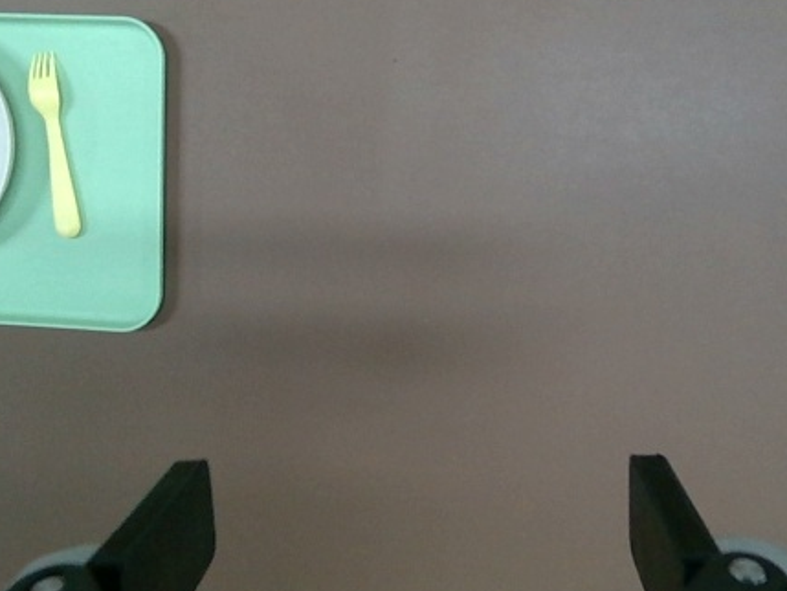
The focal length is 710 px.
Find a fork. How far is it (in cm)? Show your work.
Pixel: (43, 74)
Edges: (38, 54), (67, 237)
Apparent size = √((67 − 38)² + (237 − 54)²) = 185 px
Physical size ≈ 15.7 cm
Depth = focal length × physical size / apparent size = 710 × 15.7 / 185 = 60.3 cm
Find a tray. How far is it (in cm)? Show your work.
Pixel: (13, 272)
Edges: (17, 324), (22, 15)
Apparent size = √((22 − 17)² + (324 − 15)²) = 309 px
Physical size ≈ 26.5 cm
Depth = focal length × physical size / apparent size = 710 × 26.5 / 309 = 60.9 cm
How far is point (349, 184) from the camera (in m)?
0.58
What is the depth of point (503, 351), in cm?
58.4
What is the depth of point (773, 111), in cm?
55.4
